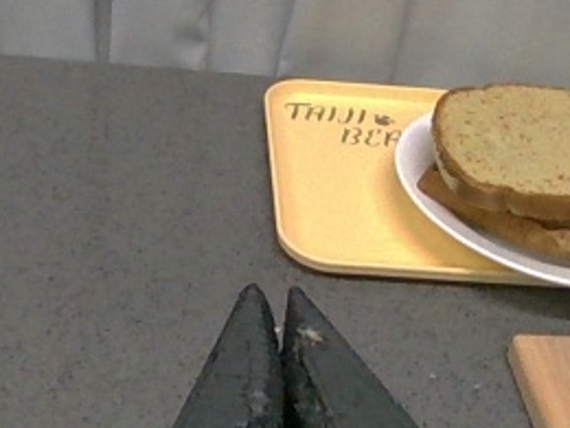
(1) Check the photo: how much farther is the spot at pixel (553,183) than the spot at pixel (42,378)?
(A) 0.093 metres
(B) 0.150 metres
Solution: (A)
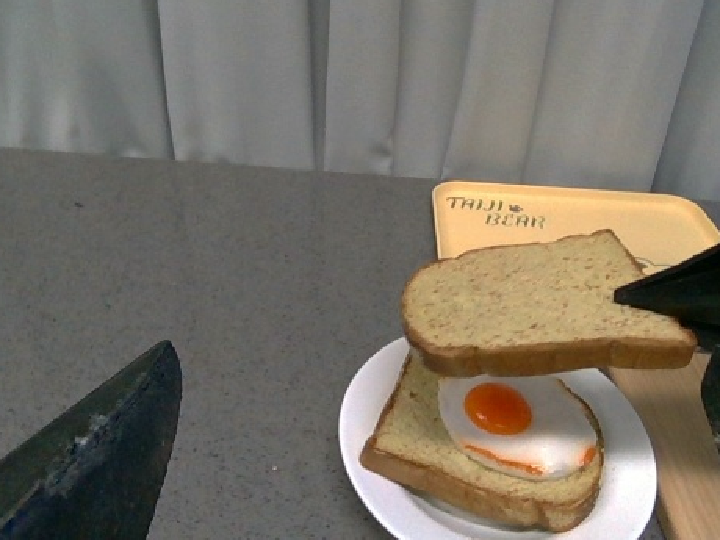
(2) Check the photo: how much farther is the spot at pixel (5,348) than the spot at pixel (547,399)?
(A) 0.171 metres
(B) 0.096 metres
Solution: (B)
